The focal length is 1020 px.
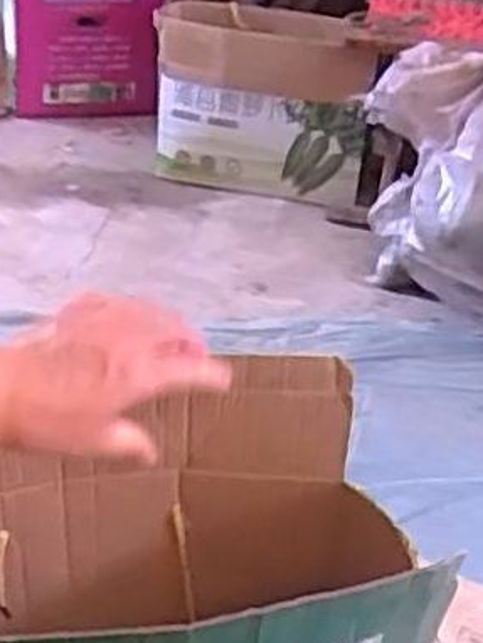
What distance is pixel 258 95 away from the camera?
1.74m

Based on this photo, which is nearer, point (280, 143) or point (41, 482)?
point (41, 482)

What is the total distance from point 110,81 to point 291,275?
2.430ft

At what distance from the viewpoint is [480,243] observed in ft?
4.37

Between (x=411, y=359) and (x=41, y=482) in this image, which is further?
(x=411, y=359)

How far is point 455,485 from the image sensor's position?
3.735ft

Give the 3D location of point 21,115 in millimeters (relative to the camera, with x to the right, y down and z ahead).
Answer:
(-446, -414, 2083)

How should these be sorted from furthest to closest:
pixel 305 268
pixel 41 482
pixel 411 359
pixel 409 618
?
pixel 305 268 > pixel 411 359 > pixel 41 482 > pixel 409 618

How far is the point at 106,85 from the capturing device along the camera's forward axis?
207.5 centimetres

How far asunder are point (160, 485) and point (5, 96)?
5.361 feet

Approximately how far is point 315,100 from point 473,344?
52.0 centimetres

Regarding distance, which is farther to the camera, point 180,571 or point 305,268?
point 305,268

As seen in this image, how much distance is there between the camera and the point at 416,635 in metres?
0.56

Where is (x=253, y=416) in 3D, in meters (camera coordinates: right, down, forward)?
(0.008, 0.063, 0.668)

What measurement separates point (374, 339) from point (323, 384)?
2.468 feet

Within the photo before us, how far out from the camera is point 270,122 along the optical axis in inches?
68.91

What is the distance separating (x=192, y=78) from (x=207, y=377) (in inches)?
49.61

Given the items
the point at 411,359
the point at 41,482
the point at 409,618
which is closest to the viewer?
the point at 409,618

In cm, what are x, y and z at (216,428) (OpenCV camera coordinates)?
(-1.7, 7.1, 67.5)

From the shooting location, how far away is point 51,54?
6.786 feet

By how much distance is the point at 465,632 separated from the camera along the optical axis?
93.8 cm

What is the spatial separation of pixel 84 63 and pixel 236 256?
2.206ft

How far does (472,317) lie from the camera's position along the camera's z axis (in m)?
1.42
